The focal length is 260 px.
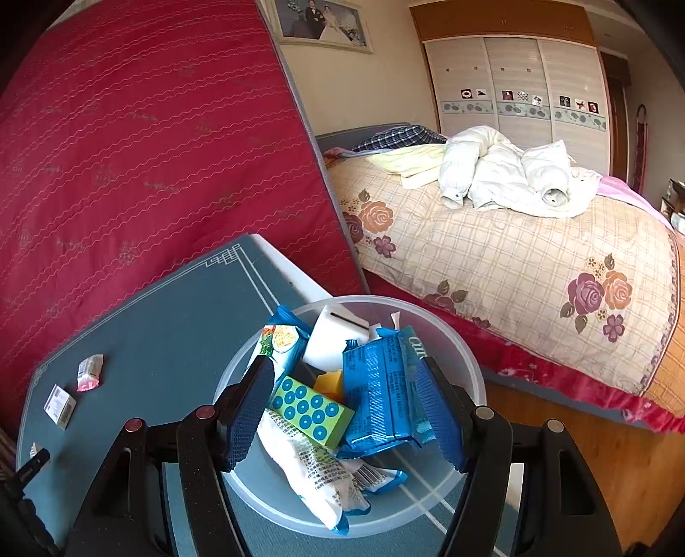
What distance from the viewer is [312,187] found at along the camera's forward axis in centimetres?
75.9

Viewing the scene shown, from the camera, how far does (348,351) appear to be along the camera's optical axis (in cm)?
20.2

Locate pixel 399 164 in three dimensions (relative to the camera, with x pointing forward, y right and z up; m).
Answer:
(0.930, 0.219, 0.490)

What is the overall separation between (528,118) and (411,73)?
4.882ft

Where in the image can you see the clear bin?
(464, 364)

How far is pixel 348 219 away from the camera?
3.091 feet

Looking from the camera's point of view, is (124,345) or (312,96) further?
(312,96)

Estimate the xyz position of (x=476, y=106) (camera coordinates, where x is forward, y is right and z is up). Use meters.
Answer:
(2.361, 1.647, 2.269)

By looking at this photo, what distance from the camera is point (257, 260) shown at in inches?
18.40

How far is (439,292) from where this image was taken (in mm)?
847

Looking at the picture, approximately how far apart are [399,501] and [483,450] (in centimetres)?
14.0

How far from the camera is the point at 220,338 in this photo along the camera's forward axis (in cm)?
31.9

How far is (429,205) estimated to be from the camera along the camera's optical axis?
2.882 feet

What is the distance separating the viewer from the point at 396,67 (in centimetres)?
205.3

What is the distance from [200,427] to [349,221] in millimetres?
929

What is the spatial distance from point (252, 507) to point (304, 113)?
36.26 inches

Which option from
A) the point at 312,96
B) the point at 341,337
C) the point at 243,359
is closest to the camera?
the point at 341,337

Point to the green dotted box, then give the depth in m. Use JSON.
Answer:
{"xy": [310, 408], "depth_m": 0.162}

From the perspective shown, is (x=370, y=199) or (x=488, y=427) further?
(x=370, y=199)
